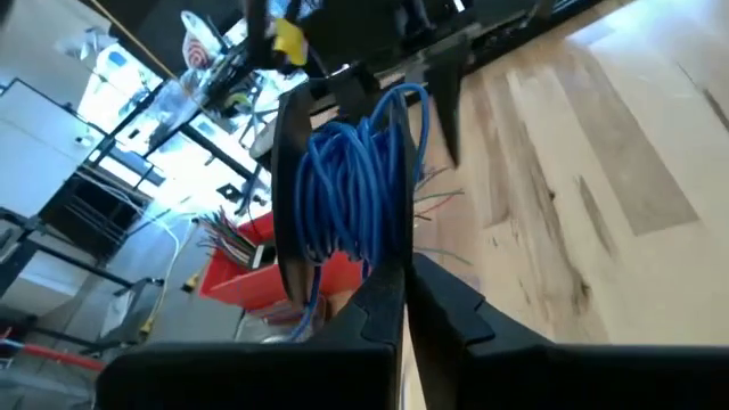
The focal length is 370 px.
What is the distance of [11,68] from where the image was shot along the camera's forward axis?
119.06 inches

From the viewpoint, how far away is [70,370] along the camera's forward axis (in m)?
2.473

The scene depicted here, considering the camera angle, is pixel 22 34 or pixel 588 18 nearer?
pixel 588 18

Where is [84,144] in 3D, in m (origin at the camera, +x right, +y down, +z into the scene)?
(-2.626, -0.599, 3.375)

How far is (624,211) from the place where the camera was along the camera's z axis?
0.321 metres

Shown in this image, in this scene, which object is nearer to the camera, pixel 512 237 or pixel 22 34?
pixel 512 237

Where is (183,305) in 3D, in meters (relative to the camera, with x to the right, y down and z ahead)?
(-1.275, 0.674, 2.534)

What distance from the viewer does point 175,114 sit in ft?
7.931

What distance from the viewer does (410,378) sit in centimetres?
35.4

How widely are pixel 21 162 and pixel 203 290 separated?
12.548ft

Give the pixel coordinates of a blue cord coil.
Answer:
[354,187]

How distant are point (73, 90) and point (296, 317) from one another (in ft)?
12.917

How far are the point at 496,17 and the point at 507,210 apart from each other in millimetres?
234

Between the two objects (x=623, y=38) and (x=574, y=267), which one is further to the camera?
(x=623, y=38)

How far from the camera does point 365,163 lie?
11.4 cm

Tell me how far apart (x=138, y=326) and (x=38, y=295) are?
1.247m

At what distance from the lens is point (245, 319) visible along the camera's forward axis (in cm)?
53.4

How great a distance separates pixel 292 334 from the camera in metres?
0.450
